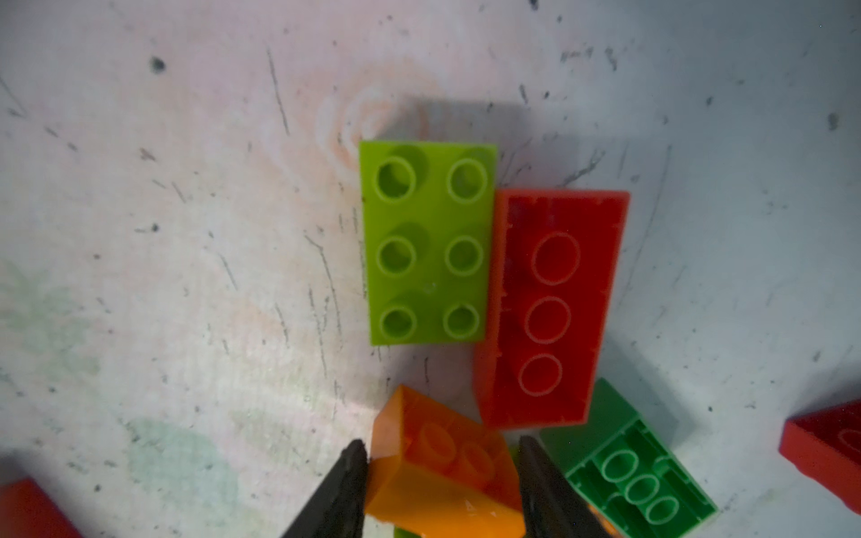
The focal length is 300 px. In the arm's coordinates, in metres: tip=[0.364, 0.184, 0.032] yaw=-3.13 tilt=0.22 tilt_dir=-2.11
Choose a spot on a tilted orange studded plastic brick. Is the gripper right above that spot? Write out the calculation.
Tilted orange studded plastic brick: pixel (433, 476)
Where the gripper would land: (436, 450)
Offset right in the picture ≈ -0.002 m
Offset up in the picture ≈ 0.004 m
Picture right, in the arm's axes = (cos(yaw), sin(yaw)) = (cos(-3.13), sin(-3.13)) = (-1.000, -0.012)
Picture up, in the arm's axes = (-sin(yaw), cos(yaw)) = (0.012, -1.000)
Move = offset right * picture right + offset up * picture up = -0.002 * (-1.000, -0.012) + 0.004 * (0.012, -1.000) = (0.002, -0.004) m
Goal = tip + move = (0.364, 0.184) + (0.002, -0.004) = (0.366, 0.180) m
Distance to move = sqrt(0.002^2 + (-0.004)^2) = 0.004 m
Lined up (within 0.02 m)? 0.004 < 0.02, so yes
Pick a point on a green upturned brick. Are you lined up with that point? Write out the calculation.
Green upturned brick: pixel (628, 465)
Where the gripper would land: (436, 450)
Offset right in the picture ≈ 0.066 m
Offset up in the picture ≈ -0.011 m
Picture right, in the arm's axes = (cos(yaw), sin(yaw)) = (cos(-3.13), sin(-3.13)) = (-1.000, -0.012)
Picture up, in the arm's axes = (-sin(yaw), cos(yaw)) = (0.012, -1.000)
Move = offset right * picture right + offset up * picture up = 0.066 * (-1.000, -0.012) + (-0.011) * (0.012, -1.000) = (-0.066, 0.010) m
Goal = tip + move = (0.364, 0.184) + (-0.066, 0.010) = (0.298, 0.194) m
Distance to move = sqrt((-0.066)^2 + 0.010^2) = 0.067 m
Lined up (within 0.02 m)? 0.067 >= 0.02, so no
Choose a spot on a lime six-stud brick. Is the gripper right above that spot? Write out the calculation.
Lime six-stud brick: pixel (429, 243)
Where the gripper would land: (436, 450)
Offset right in the picture ≈ -0.002 m
Offset up in the picture ≈ 0.061 m
Picture right, in the arm's axes = (cos(yaw), sin(yaw)) = (cos(-3.13), sin(-3.13)) = (-1.000, -0.012)
Picture up, in the arm's axes = (-sin(yaw), cos(yaw)) = (0.012, -1.000)
Move = offset right * picture right + offset up * picture up = -0.002 * (-1.000, -0.012) + 0.061 * (0.012, -1.000) = (0.003, -0.061) m
Goal = tip + move = (0.364, 0.184) + (0.003, -0.061) = (0.367, 0.123) m
Distance to move = sqrt(0.003^2 + (-0.061)^2) = 0.061 m
Lined up (within 0.02 m)? 0.061 >= 0.02, so no
